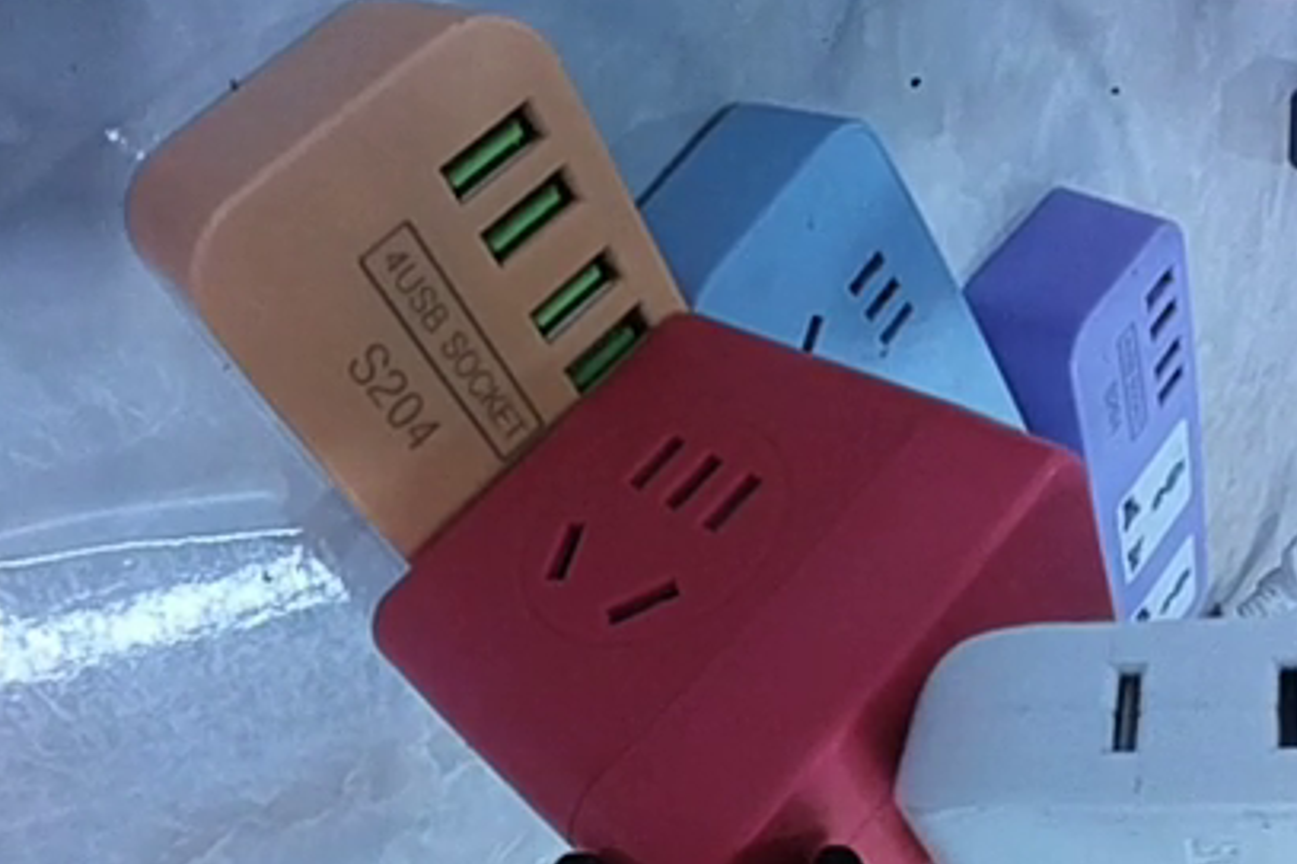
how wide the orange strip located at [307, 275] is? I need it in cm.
I'd put it at 4.8 centimeters.

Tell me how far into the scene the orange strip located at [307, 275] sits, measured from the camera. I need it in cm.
The camera is 11.0 centimeters from the orange strip located at [307, 275].

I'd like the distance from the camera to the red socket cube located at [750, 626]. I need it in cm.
Estimated at 10.4 centimeters.

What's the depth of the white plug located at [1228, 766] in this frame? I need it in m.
Roughly 0.074 meters.

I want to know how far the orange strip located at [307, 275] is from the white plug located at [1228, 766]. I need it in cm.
The distance is about 9.5 centimeters.

